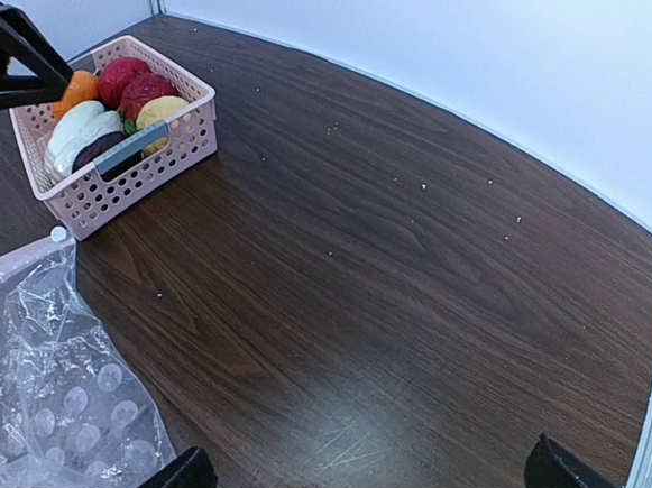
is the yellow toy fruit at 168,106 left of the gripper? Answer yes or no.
Yes
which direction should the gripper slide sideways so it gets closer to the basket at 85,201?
Left
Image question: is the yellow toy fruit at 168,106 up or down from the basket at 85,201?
Up
